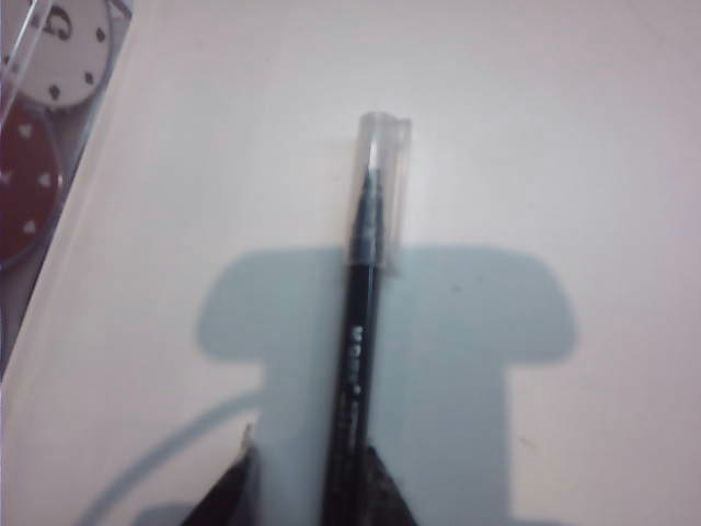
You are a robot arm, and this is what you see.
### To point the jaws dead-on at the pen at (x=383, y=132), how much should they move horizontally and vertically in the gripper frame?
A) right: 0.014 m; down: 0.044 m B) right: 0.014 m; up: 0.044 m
B

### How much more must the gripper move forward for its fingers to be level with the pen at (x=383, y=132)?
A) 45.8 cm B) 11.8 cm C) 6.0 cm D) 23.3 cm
C

